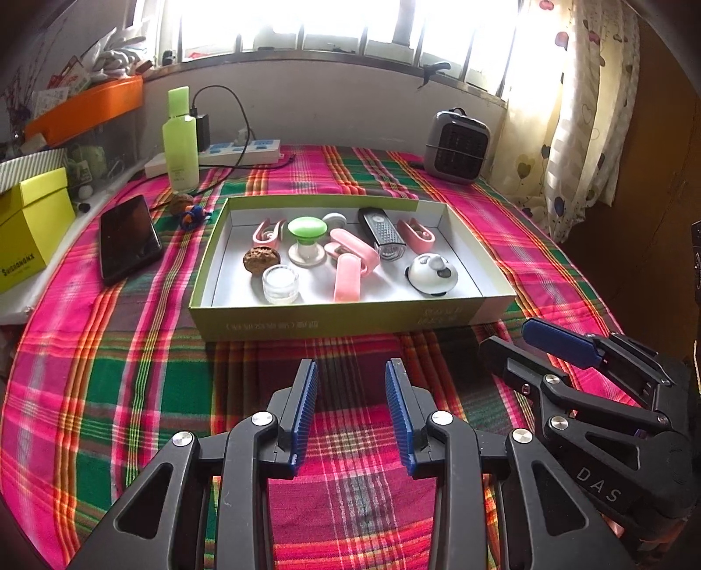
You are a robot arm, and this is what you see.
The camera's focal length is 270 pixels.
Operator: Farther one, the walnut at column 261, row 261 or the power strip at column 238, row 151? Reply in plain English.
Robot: As for the walnut at column 261, row 261 and the power strip at column 238, row 151, the farther away is the power strip.
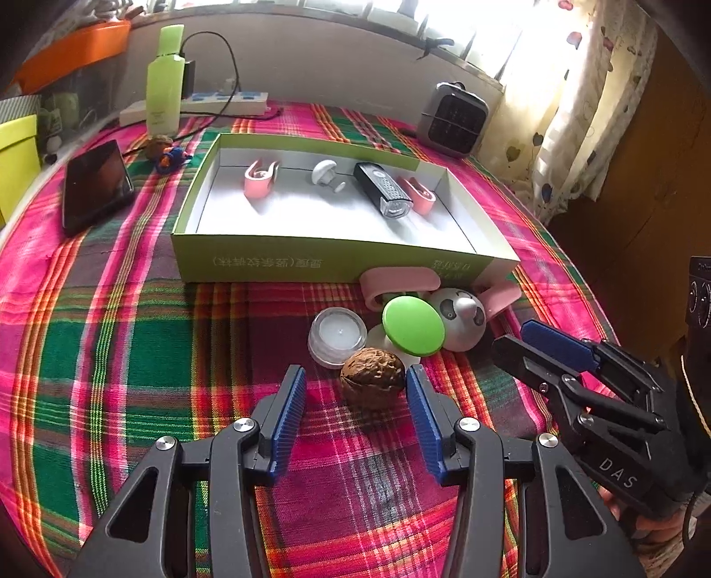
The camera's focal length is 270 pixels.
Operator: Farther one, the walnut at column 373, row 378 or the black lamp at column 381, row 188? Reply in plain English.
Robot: As for the walnut at column 373, row 378 and the black lamp at column 381, row 188, the farther away is the black lamp.
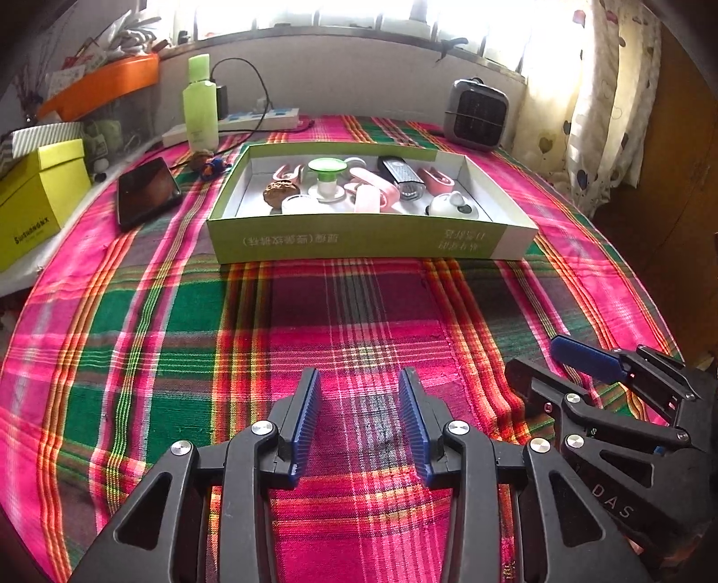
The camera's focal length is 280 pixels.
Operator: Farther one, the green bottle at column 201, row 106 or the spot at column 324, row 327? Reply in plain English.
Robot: As for the green bottle at column 201, row 106 and the spot at column 324, row 327, the farther away is the green bottle at column 201, row 106.
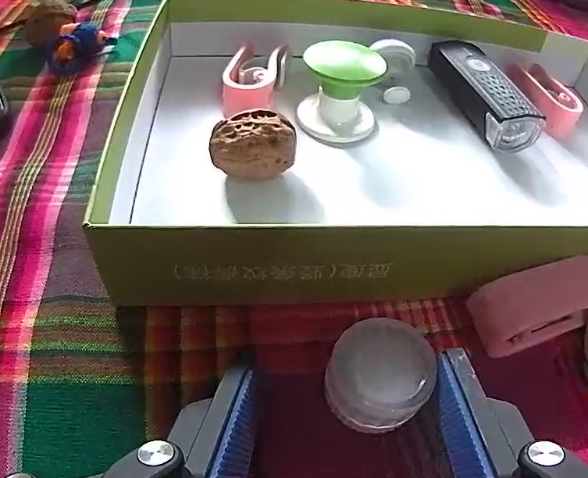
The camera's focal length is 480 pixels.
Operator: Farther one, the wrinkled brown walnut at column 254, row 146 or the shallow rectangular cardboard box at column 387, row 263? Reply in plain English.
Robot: As for the wrinkled brown walnut at column 254, row 146 and the shallow rectangular cardboard box at column 387, row 263, the farther away is the wrinkled brown walnut.
